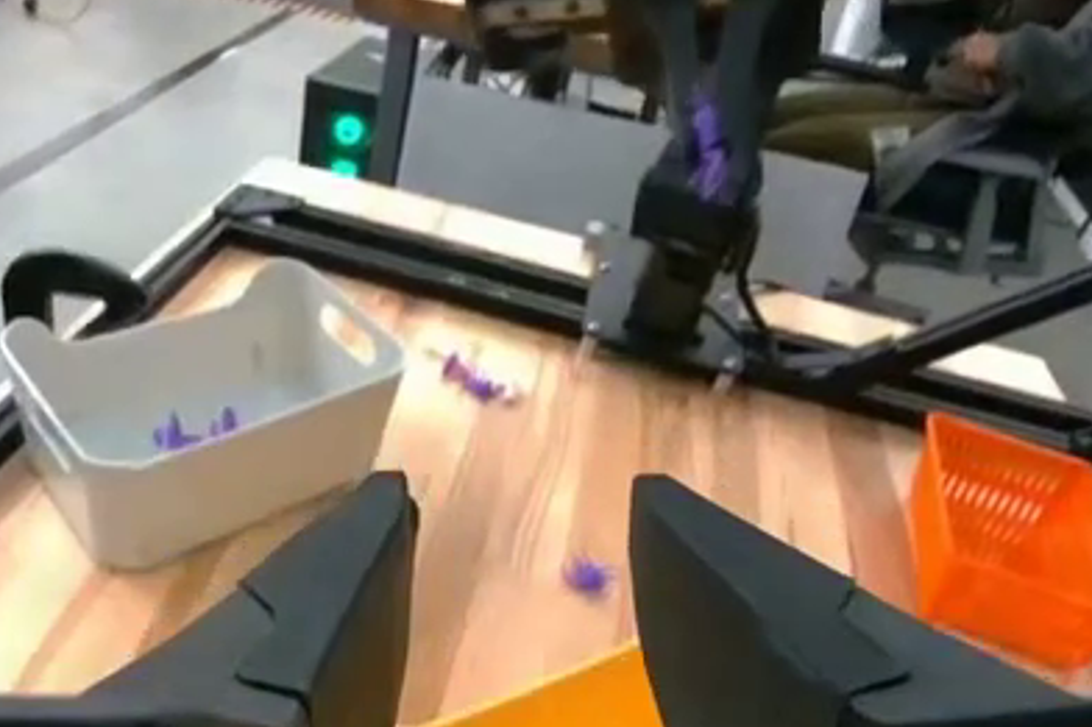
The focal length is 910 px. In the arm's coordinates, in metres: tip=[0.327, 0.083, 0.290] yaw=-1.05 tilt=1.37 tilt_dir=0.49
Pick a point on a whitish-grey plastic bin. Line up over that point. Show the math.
Whitish-grey plastic bin: at (112, 474)
Spot straight below the gripper: below the image
Offset right in the image ≈ -0.138 m
Offset up in the image ≈ 0.243 m
Image right, in the arm's axes = (cos(yaw), sin(yaw)) = (cos(-1.05), sin(-1.05)) = (0.498, -0.867)
Image up, in the arm's axes = (-sin(yaw), cos(yaw)) = (0.867, 0.498)
Move = offset right * image right + offset up * image up = -0.138 * (0.498, -0.867) + 0.243 * (0.867, 0.498) = (0.142, 0.241) m
Target = tip + move = (0.327, 0.083) + (0.142, 0.241) = (0.469, 0.324) m
Length of the move = sqrt(0.142^2 + 0.241^2) = 0.280 m
Lined up already (within 0.02 m)? 0.280 >= 0.02, so no
